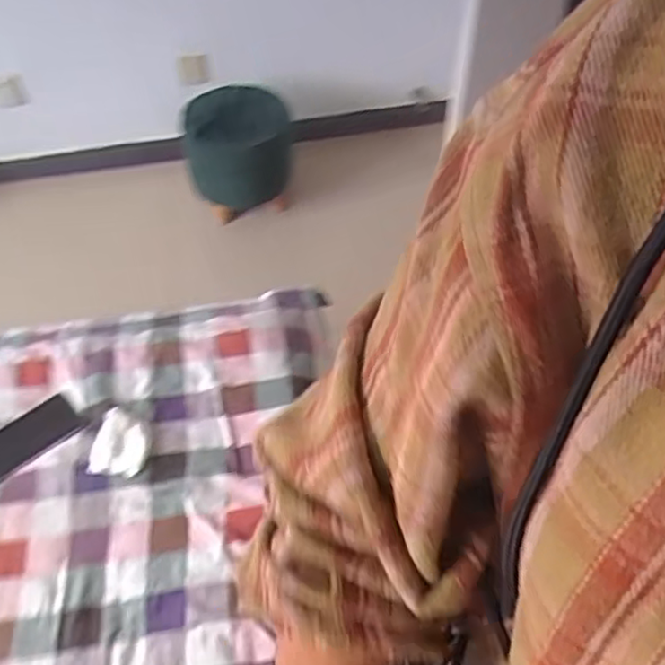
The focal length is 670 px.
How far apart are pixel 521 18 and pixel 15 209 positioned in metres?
1.421

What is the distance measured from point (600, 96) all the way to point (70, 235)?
6.519 feet

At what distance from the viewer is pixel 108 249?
2088 mm

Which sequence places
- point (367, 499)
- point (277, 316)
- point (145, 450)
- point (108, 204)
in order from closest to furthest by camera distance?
point (367, 499) < point (145, 450) < point (277, 316) < point (108, 204)

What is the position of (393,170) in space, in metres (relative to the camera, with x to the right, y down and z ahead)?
(0.191, -0.520, 2.151)

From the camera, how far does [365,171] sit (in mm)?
2123

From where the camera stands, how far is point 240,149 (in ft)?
5.516

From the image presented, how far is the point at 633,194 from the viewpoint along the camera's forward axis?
191 mm

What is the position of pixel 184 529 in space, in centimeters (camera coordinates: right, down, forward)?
(-18.6, 24.5, 82.4)

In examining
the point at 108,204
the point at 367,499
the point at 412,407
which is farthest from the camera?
the point at 108,204

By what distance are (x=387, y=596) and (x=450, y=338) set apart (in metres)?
0.155

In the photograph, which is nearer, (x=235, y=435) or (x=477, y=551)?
(x=477, y=551)

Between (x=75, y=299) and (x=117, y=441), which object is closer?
(x=117, y=441)

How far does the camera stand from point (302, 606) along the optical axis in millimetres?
318

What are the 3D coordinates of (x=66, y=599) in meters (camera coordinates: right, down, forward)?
(-0.316, 0.316, 0.777)

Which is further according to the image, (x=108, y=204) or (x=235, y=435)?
(x=108, y=204)

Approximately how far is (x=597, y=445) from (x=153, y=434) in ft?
2.532

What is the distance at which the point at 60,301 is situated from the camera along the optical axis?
83.76 inches

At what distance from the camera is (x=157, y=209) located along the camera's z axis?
2039 millimetres

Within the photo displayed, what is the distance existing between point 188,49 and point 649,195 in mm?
1700

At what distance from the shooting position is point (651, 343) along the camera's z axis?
18.3 cm

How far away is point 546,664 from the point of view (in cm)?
22.3

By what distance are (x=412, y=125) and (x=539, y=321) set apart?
1.919 meters
